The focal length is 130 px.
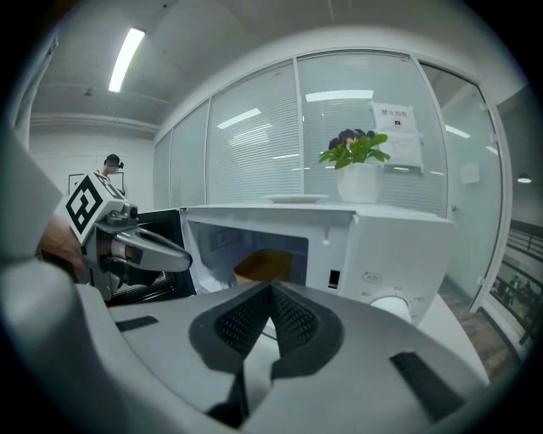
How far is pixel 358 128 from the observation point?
67.1 centimetres

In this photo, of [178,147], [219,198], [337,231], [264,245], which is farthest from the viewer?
[178,147]

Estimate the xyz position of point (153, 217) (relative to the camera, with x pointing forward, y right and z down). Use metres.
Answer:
(0.214, -0.254, -0.001)

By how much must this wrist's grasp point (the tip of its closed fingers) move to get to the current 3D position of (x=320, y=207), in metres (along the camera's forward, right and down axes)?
(0.019, 0.055, -0.064)

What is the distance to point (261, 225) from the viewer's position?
15.6 centimetres

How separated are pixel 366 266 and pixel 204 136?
6.079 ft

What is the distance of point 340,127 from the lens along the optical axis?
722 mm

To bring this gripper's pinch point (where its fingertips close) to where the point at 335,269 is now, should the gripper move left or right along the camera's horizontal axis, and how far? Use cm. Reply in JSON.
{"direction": "right", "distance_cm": 7.2}

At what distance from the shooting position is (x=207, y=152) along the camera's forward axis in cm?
129.9

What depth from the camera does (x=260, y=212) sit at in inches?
5.98

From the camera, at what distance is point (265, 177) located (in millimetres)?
1019

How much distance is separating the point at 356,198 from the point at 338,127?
851 millimetres

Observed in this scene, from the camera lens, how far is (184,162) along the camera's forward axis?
1.53 m

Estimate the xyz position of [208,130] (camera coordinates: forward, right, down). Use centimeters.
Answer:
(127.2, -78.5, -106.3)

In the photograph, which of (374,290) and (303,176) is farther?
(303,176)

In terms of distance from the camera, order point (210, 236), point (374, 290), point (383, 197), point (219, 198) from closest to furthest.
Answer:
point (374, 290)
point (210, 236)
point (383, 197)
point (219, 198)

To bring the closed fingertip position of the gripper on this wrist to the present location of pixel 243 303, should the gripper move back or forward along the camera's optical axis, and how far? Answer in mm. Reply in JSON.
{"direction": "back", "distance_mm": 34}

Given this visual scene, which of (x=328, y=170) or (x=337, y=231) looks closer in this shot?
(x=337, y=231)

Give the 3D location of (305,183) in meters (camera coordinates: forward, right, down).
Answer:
(0.883, 0.234, -0.245)

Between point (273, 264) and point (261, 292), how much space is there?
29.2cm

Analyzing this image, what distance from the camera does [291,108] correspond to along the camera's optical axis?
84.3 cm

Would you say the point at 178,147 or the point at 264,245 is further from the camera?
the point at 178,147

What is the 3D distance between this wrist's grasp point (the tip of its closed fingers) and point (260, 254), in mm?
291

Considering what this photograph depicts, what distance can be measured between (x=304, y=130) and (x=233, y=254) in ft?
3.12

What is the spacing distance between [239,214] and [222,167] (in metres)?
1.26

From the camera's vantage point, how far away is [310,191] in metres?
0.88

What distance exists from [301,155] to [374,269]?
36.83 inches
